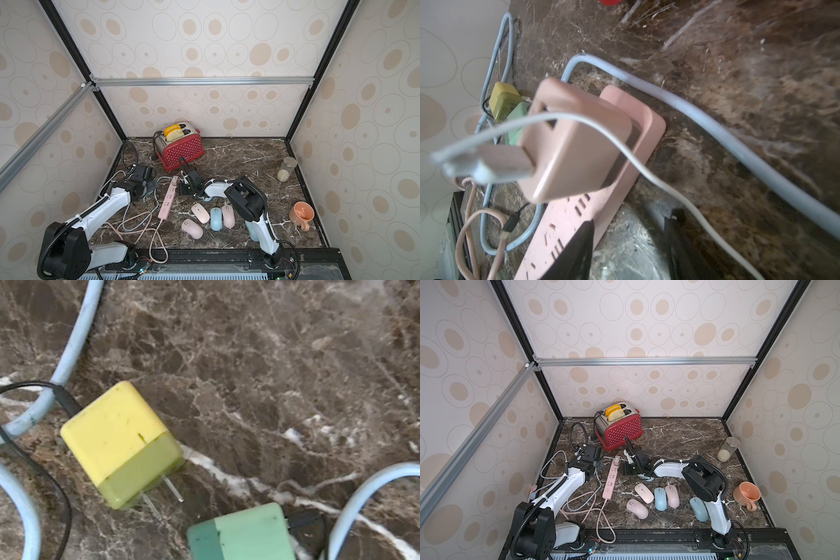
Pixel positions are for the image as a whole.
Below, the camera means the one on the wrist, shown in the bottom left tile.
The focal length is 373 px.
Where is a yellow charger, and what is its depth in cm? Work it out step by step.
Location: (120, 443)
Opposite edges: (89, 404), (153, 486)
Size in the image = √((153 − 89)² + (486 − 404)²) = 104 px
Physical size ≈ 4.8 cm
Distance = focal length × physical size / size in the image = 373 × 4.8 / 104 = 17.2 cm
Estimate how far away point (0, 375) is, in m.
0.20
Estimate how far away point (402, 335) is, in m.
0.22
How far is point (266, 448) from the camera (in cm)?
20.6
